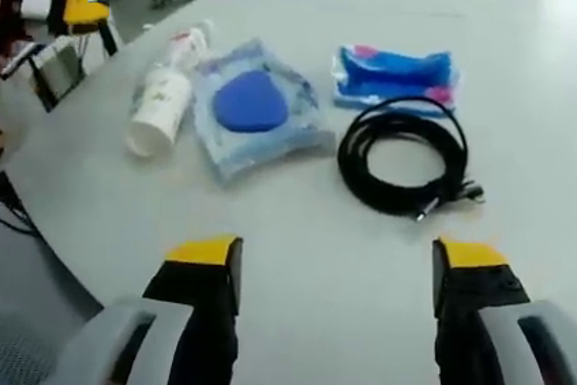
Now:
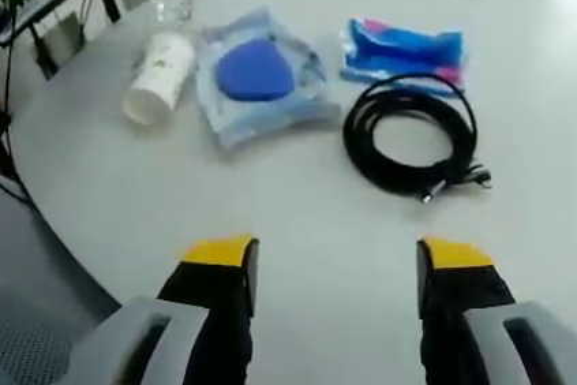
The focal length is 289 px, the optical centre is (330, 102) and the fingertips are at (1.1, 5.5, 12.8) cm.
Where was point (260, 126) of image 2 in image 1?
[259, 155]
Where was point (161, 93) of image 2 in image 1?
[161, 126]
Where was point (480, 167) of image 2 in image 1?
[472, 183]
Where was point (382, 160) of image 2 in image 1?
[376, 183]
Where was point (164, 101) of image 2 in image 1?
[165, 134]
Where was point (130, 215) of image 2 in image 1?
[134, 243]
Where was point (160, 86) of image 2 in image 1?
[160, 119]
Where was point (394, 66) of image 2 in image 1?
[385, 90]
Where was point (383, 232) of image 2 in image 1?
[379, 252]
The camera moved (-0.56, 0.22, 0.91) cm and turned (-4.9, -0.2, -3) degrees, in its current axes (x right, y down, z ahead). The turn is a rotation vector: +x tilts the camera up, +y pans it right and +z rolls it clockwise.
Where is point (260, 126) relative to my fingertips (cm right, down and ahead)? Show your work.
Match in image 1: (259, 155)
Lens distortion: small
Corrected for the turn = (259, 155) rotated by (4.9, 0.2, 3) degrees = (259, 126)
Shift in x = 259 − 260 = -1 px, too small to triangulate
Depth ≈ 22.5 cm
Right of the camera ≈ -5.6 cm
Down from the camera ≈ 1.9 cm
Offset = (right, down, depth) − fingertips = (-5.6, 1.9, 22.5) − (1.1, 5.5, 12.8) = (-6.7, -3.6, 9.7) cm
Between the fingers? no
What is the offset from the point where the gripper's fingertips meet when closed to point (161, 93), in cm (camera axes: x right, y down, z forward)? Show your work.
Match in image 1: (161, 126)
Lens distortion: too large to triangulate
Depth ≈ 22.9 cm
Right of the camera ≈ -15.3 cm
Down from the camera ≈ -0.8 cm
Offset = (right, down, depth) − fingertips = (-15.3, -0.8, 22.9) − (1.1, 5.5, 12.8) = (-16.4, -6.3, 10.1) cm
Between the fingers? no
